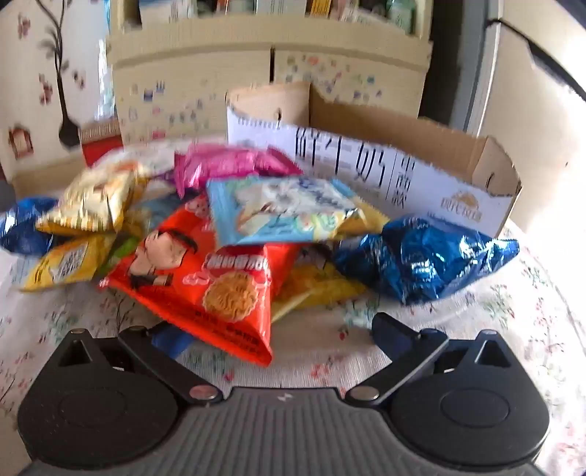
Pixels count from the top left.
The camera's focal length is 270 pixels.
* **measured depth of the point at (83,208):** 6 inches
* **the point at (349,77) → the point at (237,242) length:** 16 inches
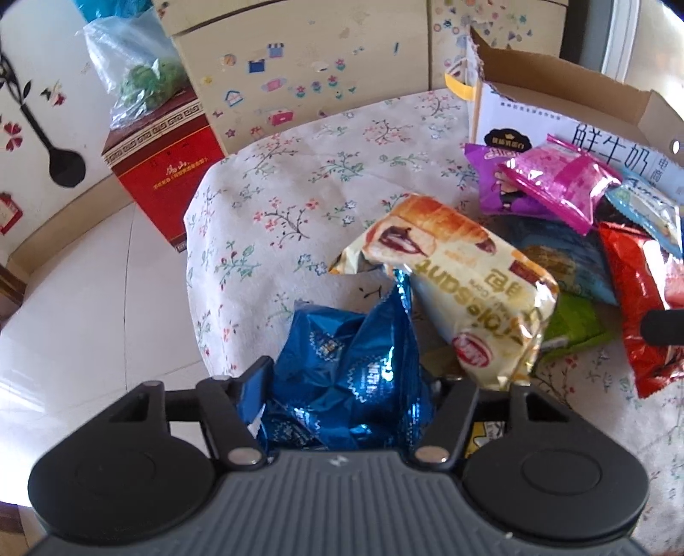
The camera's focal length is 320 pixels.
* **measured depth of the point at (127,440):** 2 inches
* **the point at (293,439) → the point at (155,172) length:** 21 inches
